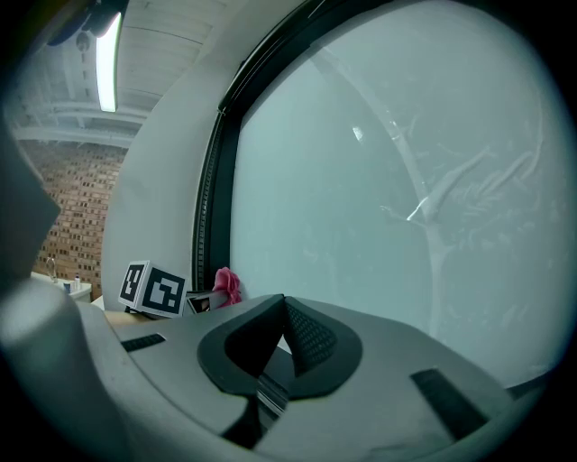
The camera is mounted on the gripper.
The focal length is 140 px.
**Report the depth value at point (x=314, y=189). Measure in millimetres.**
179 millimetres

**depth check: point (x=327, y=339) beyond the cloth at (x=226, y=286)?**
no

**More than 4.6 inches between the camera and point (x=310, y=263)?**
yes

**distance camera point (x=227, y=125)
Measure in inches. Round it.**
17 inches

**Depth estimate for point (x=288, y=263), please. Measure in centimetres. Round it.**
20 centimetres

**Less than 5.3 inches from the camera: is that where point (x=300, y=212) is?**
no

